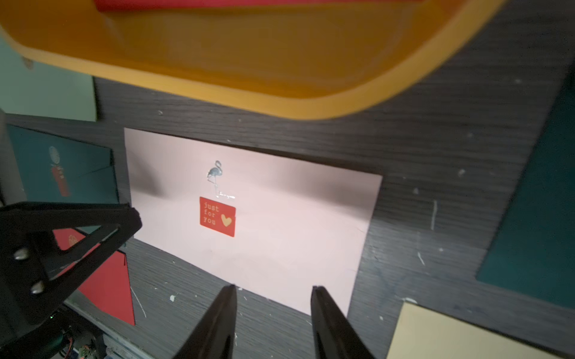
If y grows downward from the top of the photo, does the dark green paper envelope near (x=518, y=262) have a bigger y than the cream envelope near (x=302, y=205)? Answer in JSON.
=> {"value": "yes"}
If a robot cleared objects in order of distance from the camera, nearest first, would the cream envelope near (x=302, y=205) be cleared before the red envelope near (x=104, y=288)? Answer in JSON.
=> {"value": "yes"}
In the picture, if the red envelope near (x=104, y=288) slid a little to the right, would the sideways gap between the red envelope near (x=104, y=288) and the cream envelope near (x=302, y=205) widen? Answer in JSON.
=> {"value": "no"}
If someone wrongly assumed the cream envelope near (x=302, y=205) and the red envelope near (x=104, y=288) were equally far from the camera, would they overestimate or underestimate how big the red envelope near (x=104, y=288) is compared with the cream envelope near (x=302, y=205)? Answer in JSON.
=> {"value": "underestimate"}
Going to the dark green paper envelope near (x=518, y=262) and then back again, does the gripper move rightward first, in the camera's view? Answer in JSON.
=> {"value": "yes"}
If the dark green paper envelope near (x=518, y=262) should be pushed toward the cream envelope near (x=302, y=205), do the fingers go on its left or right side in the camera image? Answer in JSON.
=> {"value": "right"}
